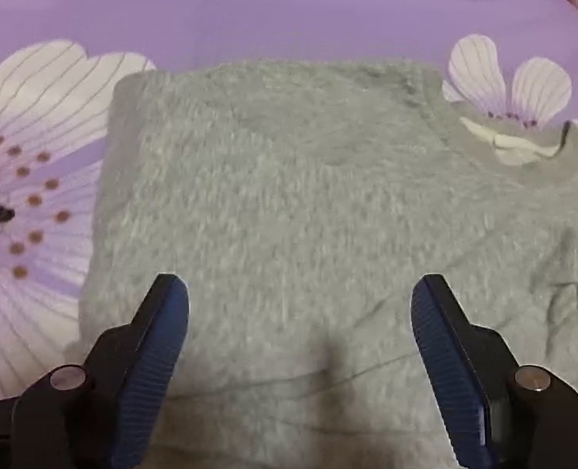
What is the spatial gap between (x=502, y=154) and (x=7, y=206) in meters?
0.290

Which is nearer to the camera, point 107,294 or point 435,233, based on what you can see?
point 107,294

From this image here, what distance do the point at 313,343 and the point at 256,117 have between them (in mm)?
121

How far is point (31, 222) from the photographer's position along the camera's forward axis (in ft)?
0.584

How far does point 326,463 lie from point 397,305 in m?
0.076

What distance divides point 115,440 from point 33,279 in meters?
0.118

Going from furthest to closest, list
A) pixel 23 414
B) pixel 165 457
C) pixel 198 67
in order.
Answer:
pixel 198 67 > pixel 165 457 > pixel 23 414

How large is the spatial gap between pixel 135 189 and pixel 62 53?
4.65 inches

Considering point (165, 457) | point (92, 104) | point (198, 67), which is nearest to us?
point (165, 457)

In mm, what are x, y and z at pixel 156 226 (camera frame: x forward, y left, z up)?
(185, 51, 2)

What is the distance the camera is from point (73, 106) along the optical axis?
0.713 ft

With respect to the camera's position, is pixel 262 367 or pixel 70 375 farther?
pixel 262 367

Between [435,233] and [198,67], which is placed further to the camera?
[198,67]

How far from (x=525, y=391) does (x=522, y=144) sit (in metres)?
0.282

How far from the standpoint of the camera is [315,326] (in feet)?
0.614

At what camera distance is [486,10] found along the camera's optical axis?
0.374m

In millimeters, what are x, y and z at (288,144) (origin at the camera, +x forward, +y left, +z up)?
(238, 0, 44)

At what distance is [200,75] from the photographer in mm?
239

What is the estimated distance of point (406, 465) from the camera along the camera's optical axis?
164 millimetres

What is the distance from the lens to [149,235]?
183 millimetres

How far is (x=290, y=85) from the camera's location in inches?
10.56

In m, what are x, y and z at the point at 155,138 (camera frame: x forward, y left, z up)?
(0.192, 0.055, 0.038)

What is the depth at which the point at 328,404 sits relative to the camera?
0.557ft
